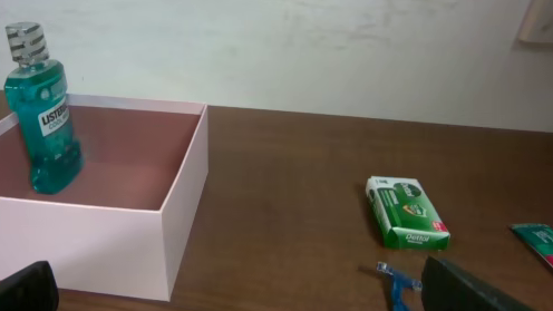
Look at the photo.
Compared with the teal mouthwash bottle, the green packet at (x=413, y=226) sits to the right in the photo.
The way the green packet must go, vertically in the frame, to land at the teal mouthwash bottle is up.
